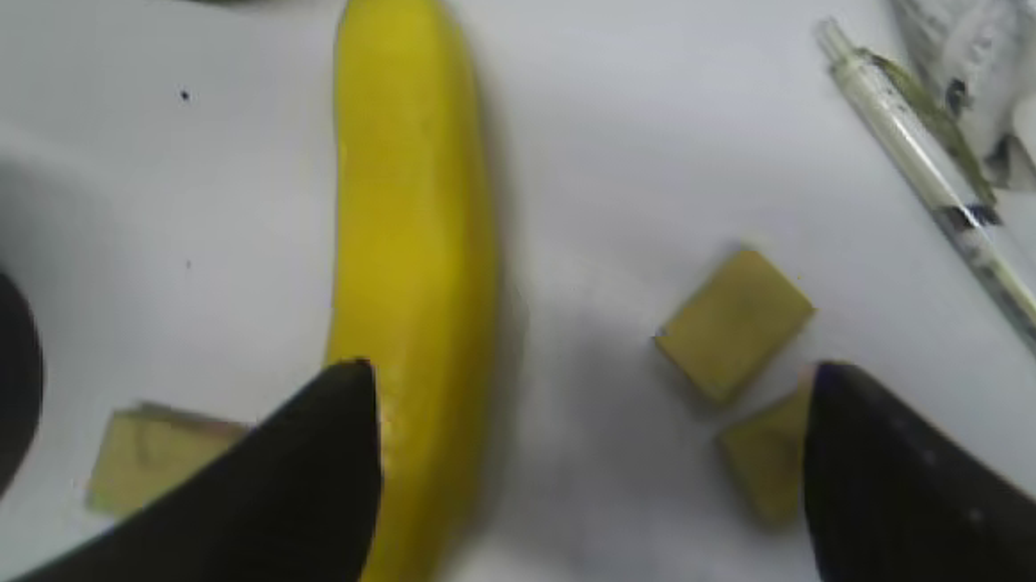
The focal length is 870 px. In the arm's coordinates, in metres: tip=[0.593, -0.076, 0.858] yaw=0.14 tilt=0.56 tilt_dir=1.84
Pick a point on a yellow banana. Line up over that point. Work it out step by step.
Yellow banana: at (417, 262)
Where the gripper would land: (610, 393)
Offset right in the picture ≈ -0.039 m
Offset up in the picture ≈ 0.028 m
Picture right, in the arm's axes = (cos(yaw), sin(yaw)) = (cos(0.14), sin(0.14)) = (0.990, 0.140)
Picture up, in the arm's axes = (-sin(yaw), cos(yaw)) = (-0.140, 0.990)
Move = offset right · picture right + offset up · picture up = -0.039 · (0.990, 0.140) + 0.028 · (-0.140, 0.990) = (-0.043, 0.022) m
Goal = tip + move = (0.593, -0.076) + (-0.043, 0.022) = (0.550, -0.054) m
Distance to move = √((-0.043)² + 0.022²) = 0.048 m
Lined up to begin with (within 0.02 m)? 0.048 ≥ 0.02, so no
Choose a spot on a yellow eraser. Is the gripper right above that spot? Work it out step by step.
Yellow eraser: at (744, 312)
Where the gripper would land: (610, 393)
Offset right in the picture ≈ 0.031 m
Offset up in the picture ≈ 0.019 m
Picture right, in the arm's axes = (cos(yaw), sin(yaw)) = (cos(0.14), sin(0.14)) = (0.990, 0.140)
Picture up, in the arm's axes = (-sin(yaw), cos(yaw)) = (-0.140, 0.990)
Move = offset right · picture right + offset up · picture up = 0.031 · (0.990, 0.140) + 0.019 · (-0.140, 0.990) = (0.028, 0.023) m
Goal = tip + move = (0.593, -0.076) + (0.028, 0.023) = (0.621, -0.053) m
Distance to move = √(0.028² + 0.023²) = 0.036 m
Lined up (within 0.02 m)? 0.036 ≥ 0.02, so no
